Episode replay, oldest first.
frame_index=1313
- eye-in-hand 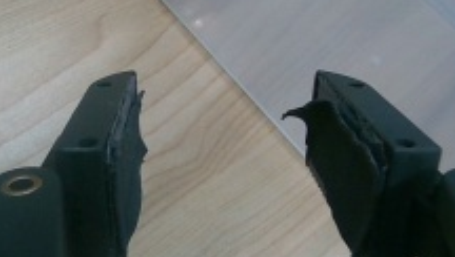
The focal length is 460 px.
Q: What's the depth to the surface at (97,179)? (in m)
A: About 0.077 m.
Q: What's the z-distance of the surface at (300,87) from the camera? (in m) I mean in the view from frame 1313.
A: About 0.177 m.
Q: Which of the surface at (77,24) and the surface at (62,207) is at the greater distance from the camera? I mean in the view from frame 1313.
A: The surface at (77,24).
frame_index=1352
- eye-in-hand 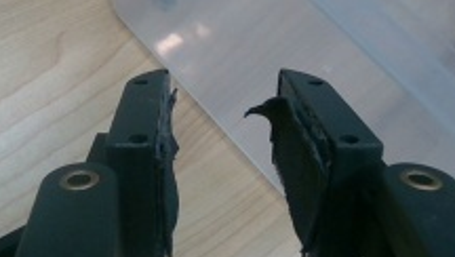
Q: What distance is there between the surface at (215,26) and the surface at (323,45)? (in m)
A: About 0.047 m.
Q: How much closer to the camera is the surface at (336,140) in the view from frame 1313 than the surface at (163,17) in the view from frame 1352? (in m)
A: 0.098 m.
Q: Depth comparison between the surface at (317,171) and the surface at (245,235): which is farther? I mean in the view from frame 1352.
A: The surface at (245,235).
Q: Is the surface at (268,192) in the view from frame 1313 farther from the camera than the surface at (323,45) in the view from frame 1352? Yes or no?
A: Yes.
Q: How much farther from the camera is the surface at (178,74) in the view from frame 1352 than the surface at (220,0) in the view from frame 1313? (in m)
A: 0.029 m.
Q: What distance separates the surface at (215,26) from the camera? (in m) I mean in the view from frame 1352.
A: About 0.174 m.
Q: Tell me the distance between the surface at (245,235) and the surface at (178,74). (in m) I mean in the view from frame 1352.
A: About 0.077 m.
